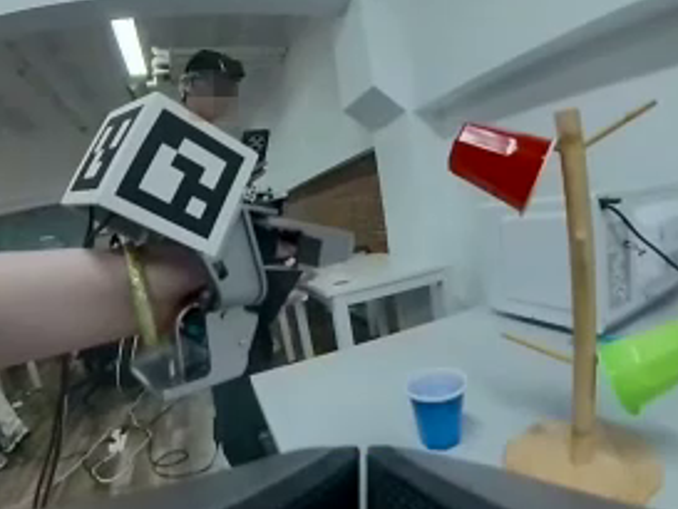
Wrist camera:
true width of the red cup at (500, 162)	5 cm.
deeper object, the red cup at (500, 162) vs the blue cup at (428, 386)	The blue cup.
